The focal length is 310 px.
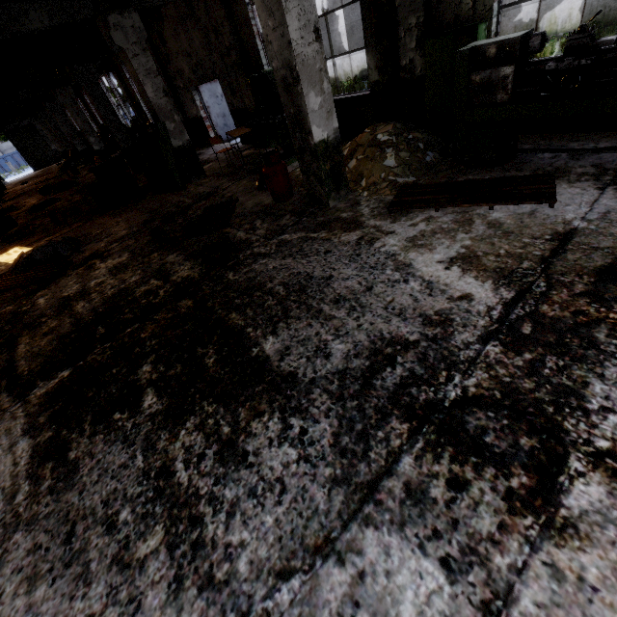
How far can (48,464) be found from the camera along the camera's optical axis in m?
2.79

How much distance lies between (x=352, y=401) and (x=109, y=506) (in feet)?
6.56

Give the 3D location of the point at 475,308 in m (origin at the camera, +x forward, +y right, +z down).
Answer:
(2.81, 1.52, 0.00)

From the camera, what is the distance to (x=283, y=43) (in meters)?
4.07

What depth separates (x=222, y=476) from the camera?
7.43ft

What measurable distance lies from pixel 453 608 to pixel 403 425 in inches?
36.9

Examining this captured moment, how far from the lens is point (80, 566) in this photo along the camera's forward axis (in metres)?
2.06

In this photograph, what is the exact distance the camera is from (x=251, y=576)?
178 centimetres

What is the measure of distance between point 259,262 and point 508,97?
4.15 meters

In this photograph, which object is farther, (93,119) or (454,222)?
(93,119)

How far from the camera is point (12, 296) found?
20.6ft

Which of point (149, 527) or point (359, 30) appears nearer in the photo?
point (149, 527)

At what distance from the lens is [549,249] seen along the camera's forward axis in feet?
10.3

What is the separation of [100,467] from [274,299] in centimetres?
229

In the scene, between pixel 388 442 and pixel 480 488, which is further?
pixel 388 442

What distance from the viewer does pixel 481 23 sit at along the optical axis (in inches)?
191

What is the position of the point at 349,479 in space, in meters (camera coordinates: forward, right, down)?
(2.02, 0.27, 1.12)

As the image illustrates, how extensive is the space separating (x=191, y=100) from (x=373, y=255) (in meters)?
13.4

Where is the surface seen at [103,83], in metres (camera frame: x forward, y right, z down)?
(19.86, -13.19, -14.49)

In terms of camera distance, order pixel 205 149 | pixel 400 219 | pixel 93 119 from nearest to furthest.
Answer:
pixel 400 219 → pixel 205 149 → pixel 93 119

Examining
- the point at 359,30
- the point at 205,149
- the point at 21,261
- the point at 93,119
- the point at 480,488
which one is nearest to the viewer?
the point at 480,488

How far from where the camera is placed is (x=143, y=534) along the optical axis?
2109mm

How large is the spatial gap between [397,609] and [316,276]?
3.05m
